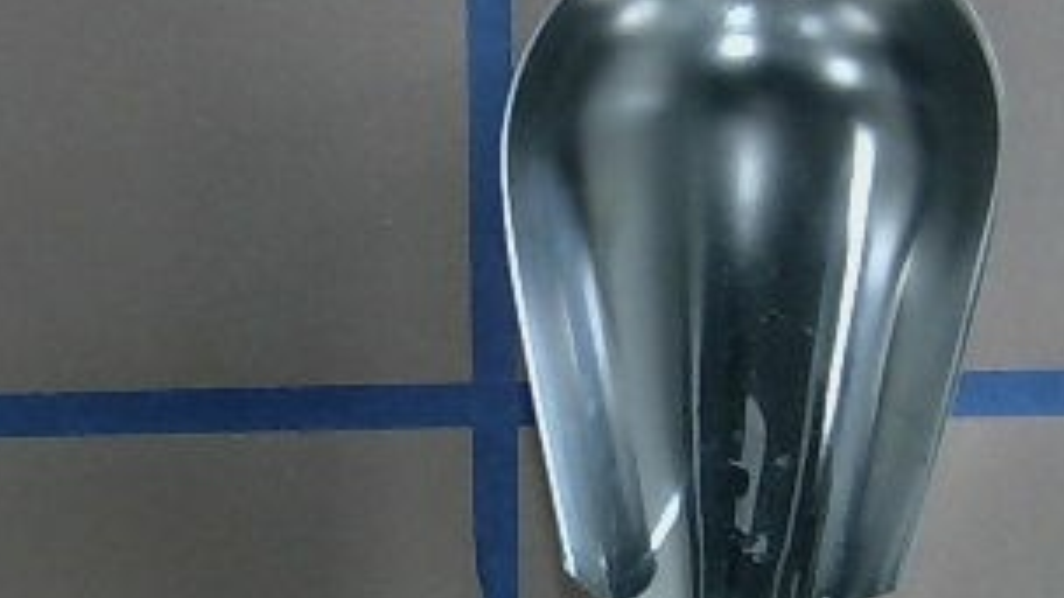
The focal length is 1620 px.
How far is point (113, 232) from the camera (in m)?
0.368
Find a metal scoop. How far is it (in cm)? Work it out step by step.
Pixel: (750, 257)
Opposite edges: (509, 110), (999, 110)
Span in the image = 999 − 509 = 490 px
Real span ≈ 9.4 cm
Depth = focal length × real span ÷ span in the image = 1620 × 9.4 ÷ 490 = 31.1 cm
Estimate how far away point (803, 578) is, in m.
0.333
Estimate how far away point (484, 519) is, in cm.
35.9
